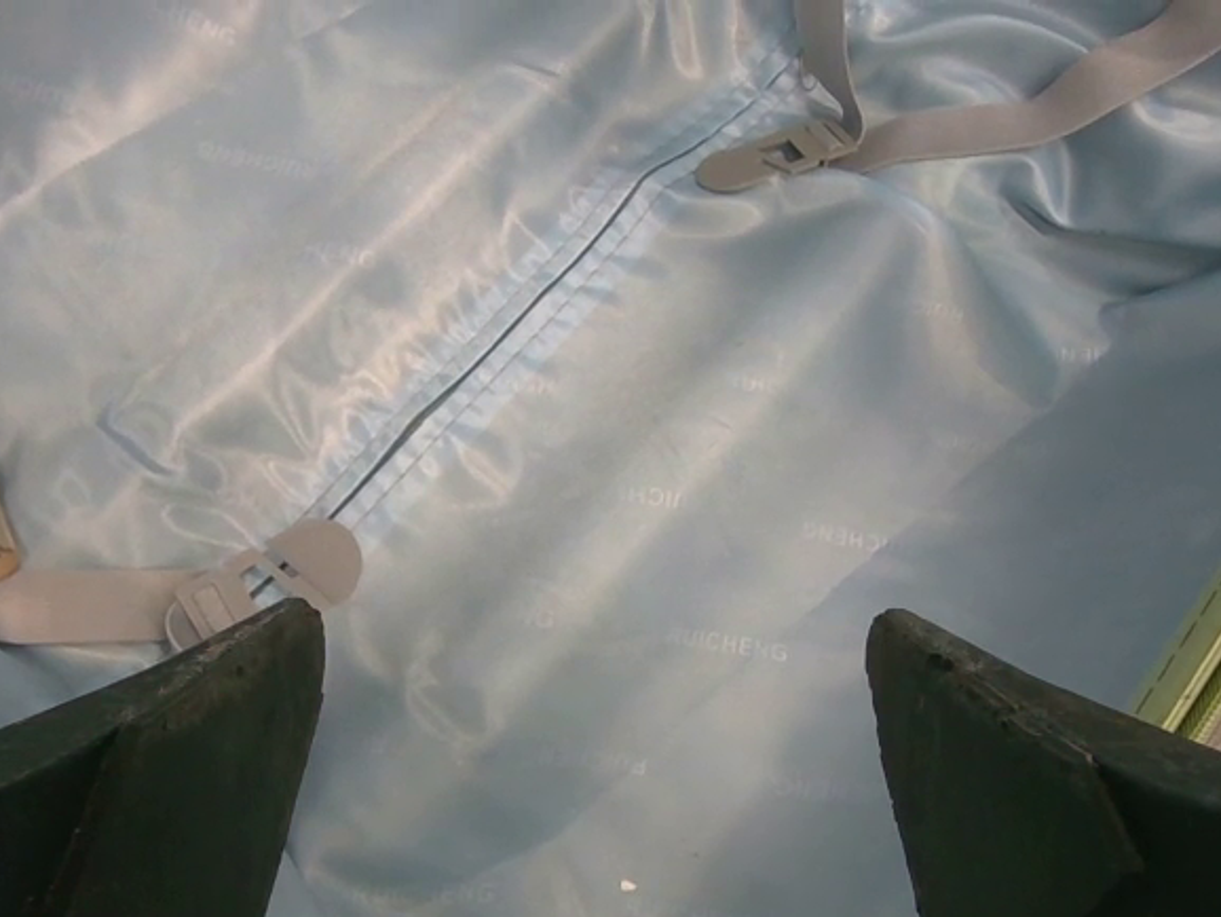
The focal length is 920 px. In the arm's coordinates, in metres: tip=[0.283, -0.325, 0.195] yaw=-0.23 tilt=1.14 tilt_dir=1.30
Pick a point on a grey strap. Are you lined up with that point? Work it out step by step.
Grey strap: at (1146, 58)
Spot straight below the gripper: (557, 693)
Gap right in the picture ≈ 0.192 m
Gap up in the picture ≈ 0.205 m
Picture right, in the arm's axes = (cos(yaw), sin(yaw)) = (cos(-0.23), sin(-0.23)) = (0.974, -0.228)
Picture up, in the arm's axes = (-sin(yaw), cos(yaw)) = (0.228, 0.974)
Move = gap right × picture right + gap up × picture up = 0.192 × (0.974, -0.228) + 0.205 × (0.228, 0.974) = (0.234, 0.156) m
New position = tip + move = (0.283, -0.325) + (0.234, 0.156) = (0.517, -0.169) m
Length of the move = √(0.234² + 0.156²) = 0.281 m
Lined up (within 0.02 m)? 0.281 ≥ 0.02, so no
